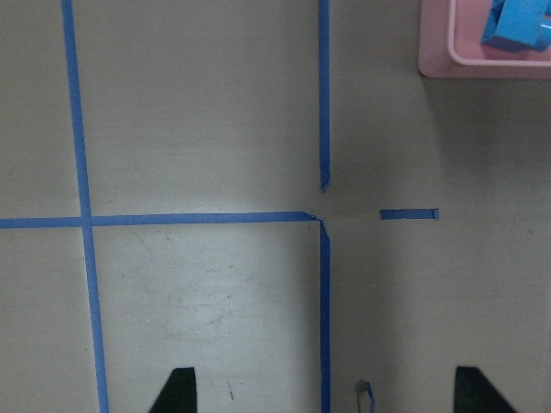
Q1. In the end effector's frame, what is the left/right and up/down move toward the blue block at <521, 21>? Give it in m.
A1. The gripper should go 0.187 m to the right and 0.210 m up.

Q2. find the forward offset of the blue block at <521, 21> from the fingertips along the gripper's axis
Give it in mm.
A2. Approx. 243 mm.

